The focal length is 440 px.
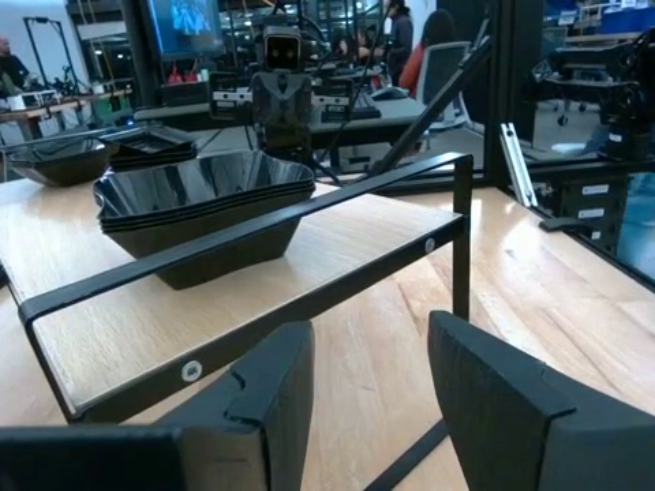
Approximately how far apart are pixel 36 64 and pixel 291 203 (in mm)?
5255

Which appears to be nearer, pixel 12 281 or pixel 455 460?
pixel 12 281

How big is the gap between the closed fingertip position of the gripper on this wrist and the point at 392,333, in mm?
294

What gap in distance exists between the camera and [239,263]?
191mm

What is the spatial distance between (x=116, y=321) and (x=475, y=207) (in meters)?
0.593

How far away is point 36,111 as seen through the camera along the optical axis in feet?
12.543

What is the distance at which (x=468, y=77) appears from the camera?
2.241 ft

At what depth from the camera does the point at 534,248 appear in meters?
0.519

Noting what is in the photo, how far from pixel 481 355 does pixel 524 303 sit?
0.373 meters

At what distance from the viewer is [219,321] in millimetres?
154

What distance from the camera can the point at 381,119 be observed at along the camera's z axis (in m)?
1.094

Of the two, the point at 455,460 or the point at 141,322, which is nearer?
the point at 141,322

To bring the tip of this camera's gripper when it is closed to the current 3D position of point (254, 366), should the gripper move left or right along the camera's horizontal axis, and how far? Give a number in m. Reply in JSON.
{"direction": "left", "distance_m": 0.022}

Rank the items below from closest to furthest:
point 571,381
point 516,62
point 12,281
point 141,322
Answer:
point 571,381 → point 141,322 → point 12,281 → point 516,62

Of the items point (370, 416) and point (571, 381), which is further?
point (370, 416)

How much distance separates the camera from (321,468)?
26.9 cm

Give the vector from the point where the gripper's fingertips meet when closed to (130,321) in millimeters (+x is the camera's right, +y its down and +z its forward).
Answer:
(-81, 7, 50)

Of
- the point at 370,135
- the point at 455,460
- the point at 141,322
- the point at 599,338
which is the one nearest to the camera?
the point at 141,322

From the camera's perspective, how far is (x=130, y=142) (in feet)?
1.174

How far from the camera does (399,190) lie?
74.2 centimetres

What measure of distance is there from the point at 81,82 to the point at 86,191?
5063 mm

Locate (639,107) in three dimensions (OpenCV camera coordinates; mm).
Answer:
(502, -223, 708)

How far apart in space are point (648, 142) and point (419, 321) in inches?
23.99

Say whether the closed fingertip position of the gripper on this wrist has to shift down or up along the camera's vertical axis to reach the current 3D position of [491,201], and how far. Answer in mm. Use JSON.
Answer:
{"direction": "up", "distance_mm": 89}

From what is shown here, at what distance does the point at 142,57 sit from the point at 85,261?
100.4 centimetres

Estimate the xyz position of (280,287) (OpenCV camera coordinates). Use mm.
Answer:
(-19, 16, 174)

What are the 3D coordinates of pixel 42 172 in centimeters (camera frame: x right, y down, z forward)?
(-23.1, -5.9, 35.5)
